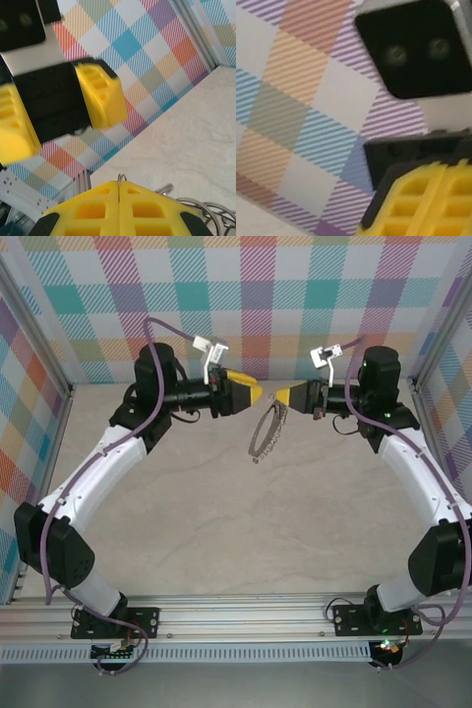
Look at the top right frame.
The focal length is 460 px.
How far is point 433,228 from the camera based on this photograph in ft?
0.476

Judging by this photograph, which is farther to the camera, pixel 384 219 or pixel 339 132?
pixel 339 132

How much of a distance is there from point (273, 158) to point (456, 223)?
0.686m

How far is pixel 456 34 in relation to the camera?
0.165m

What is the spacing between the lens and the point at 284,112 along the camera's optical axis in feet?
2.545

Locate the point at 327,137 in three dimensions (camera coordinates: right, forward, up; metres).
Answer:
(-0.041, 0.762, -0.032)

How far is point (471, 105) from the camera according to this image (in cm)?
20.2

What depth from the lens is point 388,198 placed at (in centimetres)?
16.8

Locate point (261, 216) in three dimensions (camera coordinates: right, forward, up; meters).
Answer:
(-0.142, 0.733, -0.153)

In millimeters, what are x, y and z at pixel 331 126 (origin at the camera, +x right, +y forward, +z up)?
(-35, 754, -15)

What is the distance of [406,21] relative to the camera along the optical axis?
0.171 m

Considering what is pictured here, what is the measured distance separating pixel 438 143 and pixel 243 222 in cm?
57.0

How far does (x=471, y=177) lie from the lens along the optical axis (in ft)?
0.519

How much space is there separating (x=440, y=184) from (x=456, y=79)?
4.2 cm

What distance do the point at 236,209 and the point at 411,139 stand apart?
0.579 meters

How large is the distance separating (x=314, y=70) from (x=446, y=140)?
55.9cm

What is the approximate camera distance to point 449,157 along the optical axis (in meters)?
0.182

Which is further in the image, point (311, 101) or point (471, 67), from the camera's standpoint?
point (311, 101)

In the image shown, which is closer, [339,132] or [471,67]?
[471,67]

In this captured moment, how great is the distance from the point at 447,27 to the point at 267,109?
643 millimetres

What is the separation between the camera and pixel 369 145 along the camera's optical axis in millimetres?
211
